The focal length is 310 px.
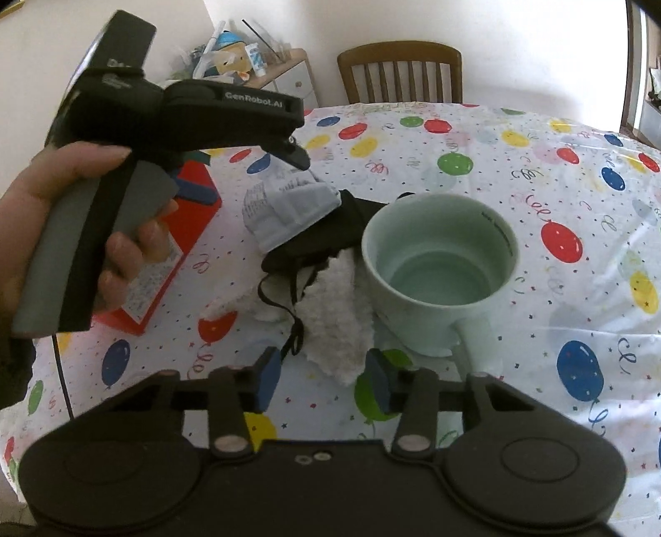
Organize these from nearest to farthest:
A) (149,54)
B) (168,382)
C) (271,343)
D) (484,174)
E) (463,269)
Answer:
(168,382), (463,269), (271,343), (484,174), (149,54)

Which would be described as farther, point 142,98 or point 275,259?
point 275,259

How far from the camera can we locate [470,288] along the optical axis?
19.1 centimetres

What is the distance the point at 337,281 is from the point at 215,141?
11.1cm

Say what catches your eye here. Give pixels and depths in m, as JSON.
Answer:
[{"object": "pale green ceramic mug", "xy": [441, 269], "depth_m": 0.204}, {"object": "black drawstring pouch", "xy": [326, 240], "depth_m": 0.210}]

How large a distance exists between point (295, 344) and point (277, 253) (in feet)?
0.24

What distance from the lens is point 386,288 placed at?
143mm

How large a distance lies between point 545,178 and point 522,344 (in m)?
0.22

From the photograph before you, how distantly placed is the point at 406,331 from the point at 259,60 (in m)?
1.00

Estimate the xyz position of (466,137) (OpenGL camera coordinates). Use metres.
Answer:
(0.182, 0.176, -0.361)

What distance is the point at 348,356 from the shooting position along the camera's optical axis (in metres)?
0.18

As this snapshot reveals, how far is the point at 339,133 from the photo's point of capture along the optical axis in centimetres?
44.0

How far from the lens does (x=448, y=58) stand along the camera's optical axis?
0.78 meters

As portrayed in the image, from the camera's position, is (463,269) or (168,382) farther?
(463,269)

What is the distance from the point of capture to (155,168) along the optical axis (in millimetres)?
155

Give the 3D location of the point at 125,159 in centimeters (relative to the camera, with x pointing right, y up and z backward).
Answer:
(-11.0, 6.0, -13.4)

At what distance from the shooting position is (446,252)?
0.663ft

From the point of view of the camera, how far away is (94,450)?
4.1cm
